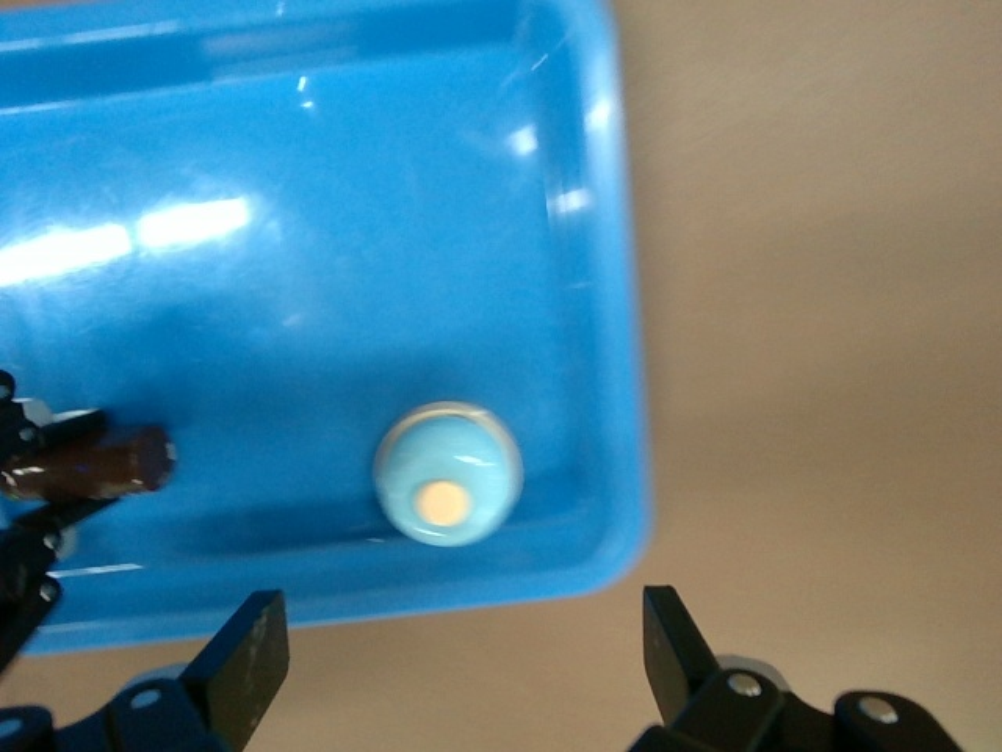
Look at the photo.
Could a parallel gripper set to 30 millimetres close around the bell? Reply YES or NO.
NO.
